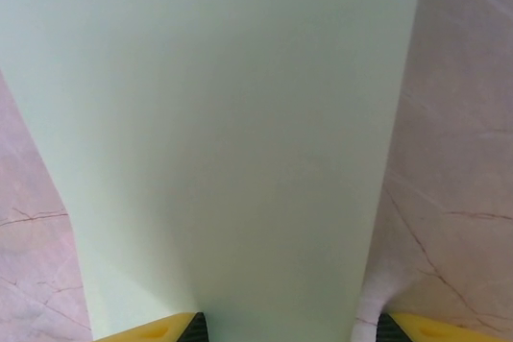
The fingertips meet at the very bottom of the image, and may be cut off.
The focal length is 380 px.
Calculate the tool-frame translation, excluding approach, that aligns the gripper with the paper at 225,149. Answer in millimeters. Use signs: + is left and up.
(+16, +42)
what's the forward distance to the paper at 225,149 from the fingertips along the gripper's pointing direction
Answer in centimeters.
1.3
